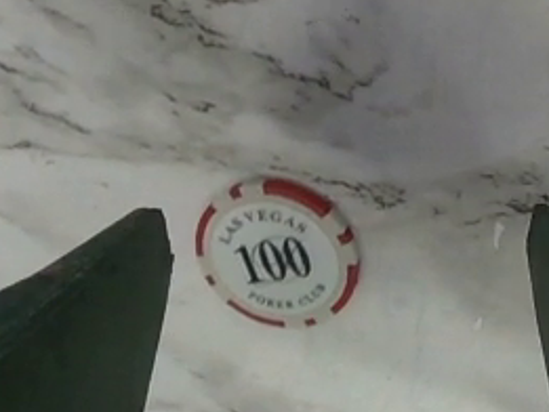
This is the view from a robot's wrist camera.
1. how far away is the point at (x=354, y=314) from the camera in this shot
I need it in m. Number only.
0.205
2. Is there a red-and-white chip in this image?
Yes.
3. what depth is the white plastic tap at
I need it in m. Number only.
White plastic tap not visible.
